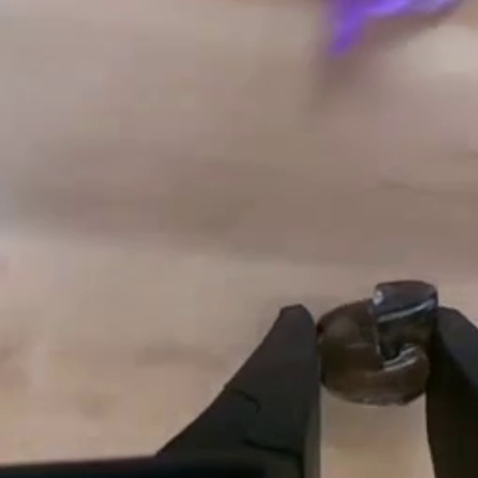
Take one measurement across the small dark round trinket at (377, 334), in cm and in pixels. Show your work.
Real size ≈ 2.0 cm
Endpoints: (377, 285), (377, 404)
Size in the image = 404 - 285 = 119 px
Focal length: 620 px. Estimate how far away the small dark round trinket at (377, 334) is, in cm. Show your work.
Distance = focal length * real size / size in the image = 620 * 2.0 / 119 = 10.4 cm
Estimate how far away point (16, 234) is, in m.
0.106
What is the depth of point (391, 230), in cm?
10.9
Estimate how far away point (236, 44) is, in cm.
9.9
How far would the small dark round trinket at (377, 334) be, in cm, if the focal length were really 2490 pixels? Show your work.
Distance = focal length * real size / size in the image = 2490 * 2.0 / 119 = 41.8 cm
